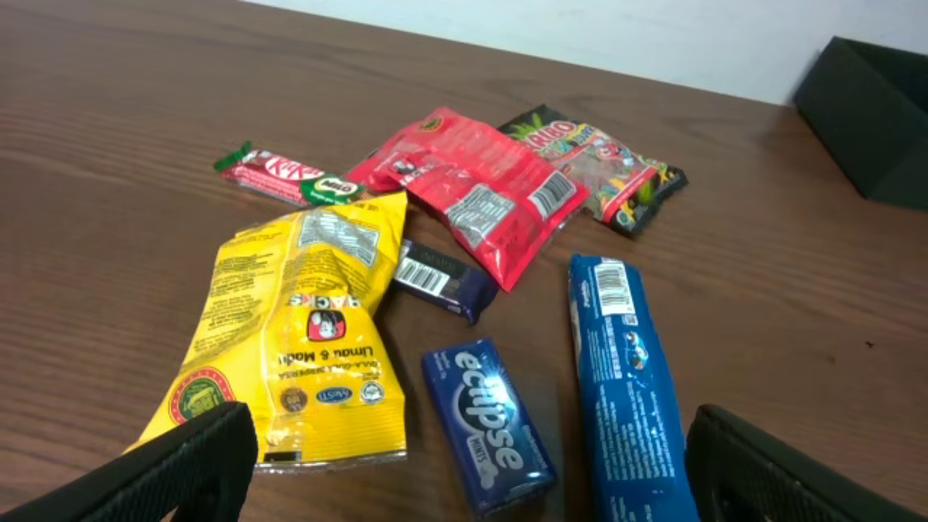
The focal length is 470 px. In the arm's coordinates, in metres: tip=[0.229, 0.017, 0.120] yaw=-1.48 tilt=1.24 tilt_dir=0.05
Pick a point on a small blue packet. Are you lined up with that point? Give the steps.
Small blue packet: at (632, 428)
Where the gripper would land, going straight down: below the image
Error right in the image ≈ 0.088 m
Error up in the image ≈ 0.051 m
Image right, in the arm's axes = (cos(yaw), sin(yaw)) = (cos(-1.48), sin(-1.48)) = (0.091, -0.996)
Image up, in the arm's axes = (-sin(yaw), cos(yaw)) = (0.996, 0.091)
Move = error right × image right + error up × image up = 0.088 × (0.091, -0.996) + 0.051 × (0.996, 0.091) = (0.059, -0.083) m
Goal = tip + move = (0.229, 0.017) + (0.059, -0.083) = (0.288, -0.066) m
Distance to move = √(0.059² + (-0.083)²) = 0.102 m
Lined up (within 0.02 m)? 0.102 ≥ 0.02, so no
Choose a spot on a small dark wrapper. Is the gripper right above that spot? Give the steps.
Small dark wrapper: at (432, 276)
Where the gripper would land, going straight down: below the image
Error right in the image ≈ -0.005 m
Error up in the image ≈ 0.148 m
Image right, in the arm's axes = (cos(yaw), sin(yaw)) = (cos(-1.48), sin(-1.48)) = (0.091, -0.996)
Image up, in the arm's axes = (-sin(yaw), cos(yaw)) = (0.996, 0.091)
Move = error right × image right + error up × image up = -0.005 × (0.091, -0.996) + 0.148 × (0.996, 0.091) = (0.147, 0.018) m
Goal = tip + move = (0.229, 0.017) + (0.147, 0.018) = (0.376, 0.035) m
Distance to move = √(0.147² + 0.018²) = 0.148 m
Lined up (within 0.02 m)? 0.148 ≥ 0.02, so no
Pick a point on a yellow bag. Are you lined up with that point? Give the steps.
Yellow bag: at (284, 354)
Where the gripper would land, going straight down: below the image
Error right in the image ≈ -0.066 m
Error up in the image ≈ 0.070 m
Image right, in the arm's axes = (cos(yaw), sin(yaw)) = (cos(-1.48), sin(-1.48)) = (0.091, -0.996)
Image up, in the arm's axes = (-sin(yaw), cos(yaw)) = (0.996, 0.091)
Move = error right × image right + error up × image up = -0.066 × (0.091, -0.996) + 0.070 × (0.996, 0.091) = (0.064, 0.072) m
Goal = tip + move = (0.229, 0.017) + (0.064, 0.072) = (0.293, 0.089) m
Distance to move = √(0.064² + 0.072²) = 0.096 m
Lined up (within 0.02 m)? 0.096 ≥ 0.02, so no
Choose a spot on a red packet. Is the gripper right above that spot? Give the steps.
Red packet: at (503, 197)
Where the gripper would land, going straight down: below the image
Error right in the image ≈ 0.037 m
Error up in the image ≈ 0.207 m
Image right, in the arm's axes = (cos(yaw), sin(yaw)) = (cos(-1.48), sin(-1.48)) = (0.091, -0.996)
Image up, in the arm's axes = (-sin(yaw), cos(yaw)) = (0.996, 0.091)
Move = error right × image right + error up × image up = 0.037 × (0.091, -0.996) + 0.207 × (0.996, 0.091) = (0.210, -0.018) m
Goal = tip + move = (0.229, 0.017) + (0.210, -0.018) = (0.439, -0.001) m
Distance to move = √(0.210² + (-0.018)²) = 0.211 m
Lined up (within 0.02 m)? 0.211 ≥ 0.02, so no
